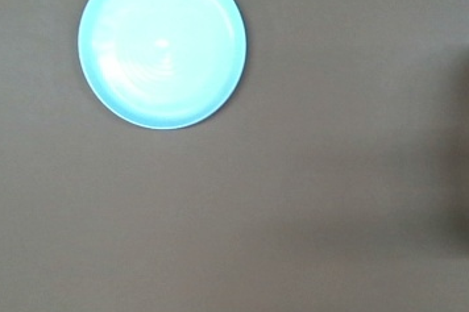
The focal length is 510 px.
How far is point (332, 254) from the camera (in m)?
0.63
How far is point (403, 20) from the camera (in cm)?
58.8
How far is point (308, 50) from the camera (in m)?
0.59
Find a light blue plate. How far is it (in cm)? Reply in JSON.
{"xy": [162, 42], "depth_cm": 58.2}
